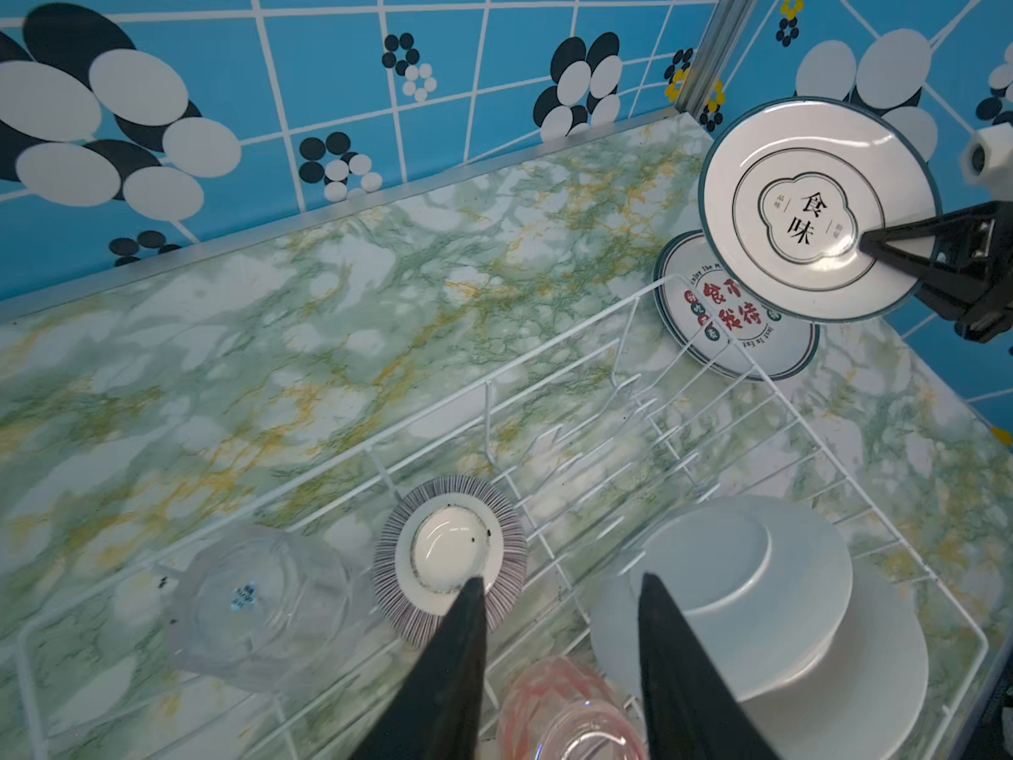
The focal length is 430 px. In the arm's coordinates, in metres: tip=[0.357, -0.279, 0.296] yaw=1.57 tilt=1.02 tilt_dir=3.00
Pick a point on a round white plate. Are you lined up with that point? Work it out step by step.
Round white plate: at (815, 175)
Where the gripper would land if lowered vertically: (478, 616)
Gap right in the image ≈ 0.226 m
Gap up in the image ≈ 0.277 m
Image right, in the arm's axes = (cos(yaw), sin(yaw)) = (cos(1.57), sin(1.57)) = (0.001, 1.000)
Image up, in the arm's axes = (-sin(yaw), cos(yaw)) = (-1.000, 0.001)
Move = gap right * image right + gap up * image up = 0.226 * (0.001, 1.000) + 0.277 * (-1.000, 0.001) = (-0.277, 0.226) m
New position = tip + move = (0.357, -0.279) + (-0.277, 0.226) = (0.080, -0.053) m
Distance to move = sqrt((-0.277)^2 + 0.226^2) = 0.357 m
Lined up (within 0.02 m)? 0.357 >= 0.02, so no
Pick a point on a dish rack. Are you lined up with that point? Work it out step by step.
Dish rack: at (604, 425)
Where the gripper would land if lowered vertically: (478, 616)
Gap right in the image ≈ 0.112 m
Gap up in the image ≈ 0.154 m
Image right, in the arm's axes = (cos(yaw), sin(yaw)) = (cos(1.57), sin(1.57)) = (0.001, 1.000)
Image up, in the arm's axes = (-sin(yaw), cos(yaw)) = (-1.000, 0.001)
Move = gap right * image right + gap up * image up = 0.112 * (0.001, 1.000) + 0.154 * (-1.000, 0.001) = (-0.154, 0.112) m
New position = tip + move = (0.357, -0.279) + (-0.154, 0.112) = (0.203, -0.167) m
Distance to move = sqrt((-0.154)^2 + 0.112^2) = 0.190 m
Lined up (within 0.02 m)? 0.190 >= 0.02, so no
